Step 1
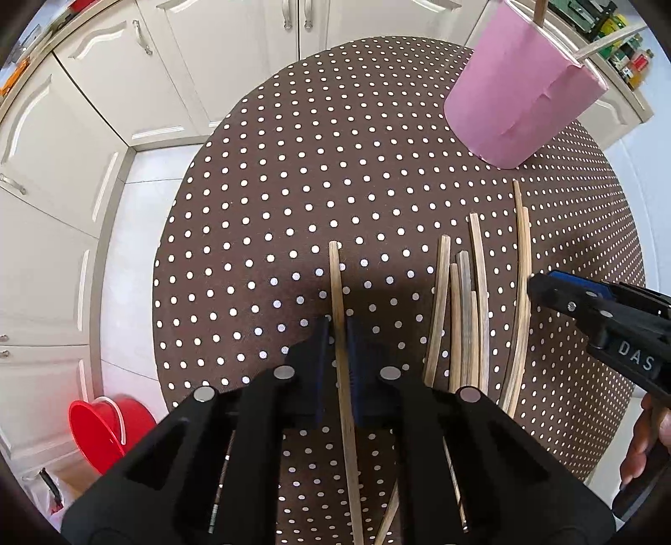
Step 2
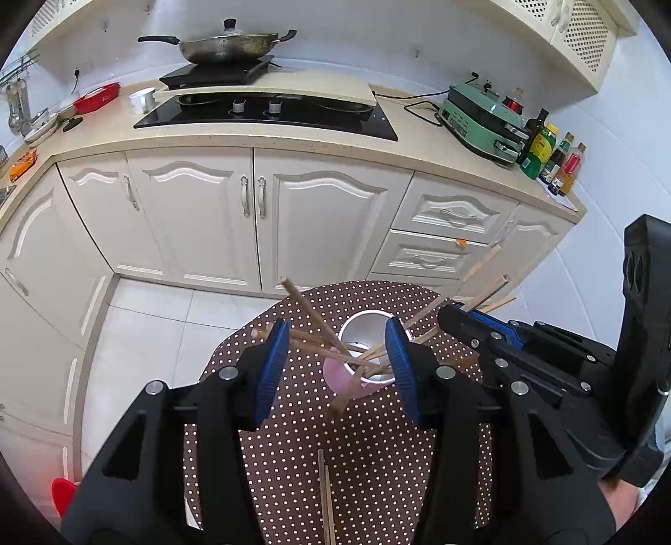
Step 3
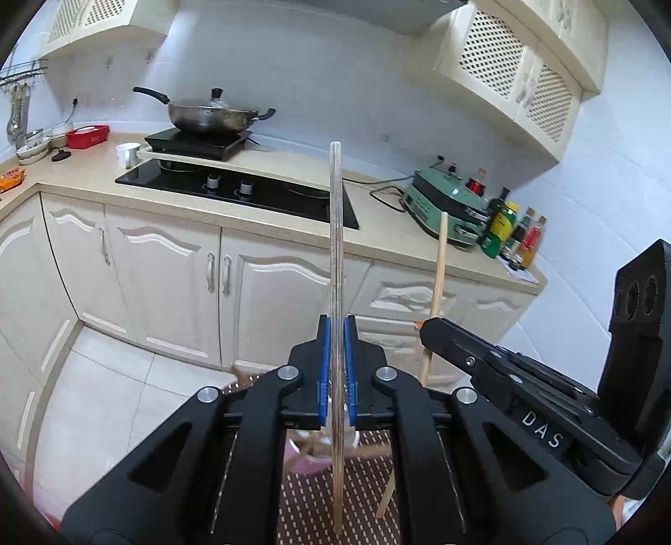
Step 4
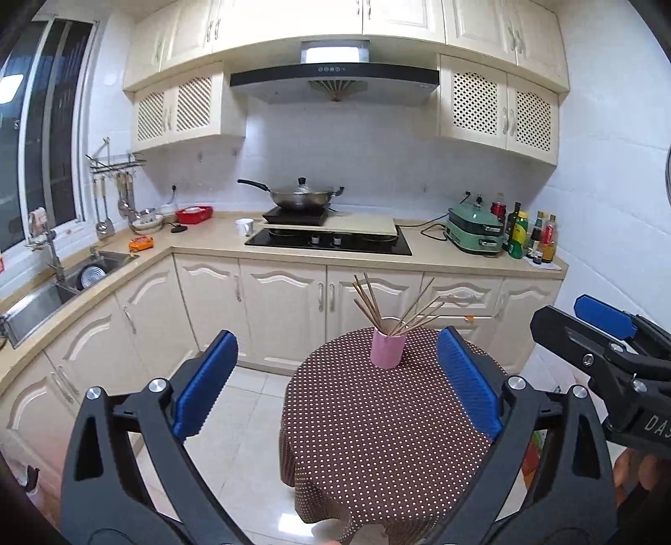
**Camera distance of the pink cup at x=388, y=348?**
56.1 centimeters

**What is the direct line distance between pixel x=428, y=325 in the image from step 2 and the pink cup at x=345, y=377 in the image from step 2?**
19.7 centimeters

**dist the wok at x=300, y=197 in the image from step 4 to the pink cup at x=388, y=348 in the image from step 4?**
81.2 centimeters

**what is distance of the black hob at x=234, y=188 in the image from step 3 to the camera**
65.9 centimeters

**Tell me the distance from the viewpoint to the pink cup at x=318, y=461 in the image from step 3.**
19.4 centimeters

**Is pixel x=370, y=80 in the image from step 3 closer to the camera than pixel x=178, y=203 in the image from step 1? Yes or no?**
No

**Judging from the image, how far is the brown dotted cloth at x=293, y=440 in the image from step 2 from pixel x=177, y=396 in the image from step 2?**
25.1 centimeters

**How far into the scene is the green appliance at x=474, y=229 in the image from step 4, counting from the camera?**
105.6 centimeters

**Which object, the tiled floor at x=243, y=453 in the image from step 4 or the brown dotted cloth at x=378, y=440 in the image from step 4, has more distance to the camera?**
The tiled floor

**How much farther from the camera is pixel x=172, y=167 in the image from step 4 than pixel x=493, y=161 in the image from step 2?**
80.7 centimeters

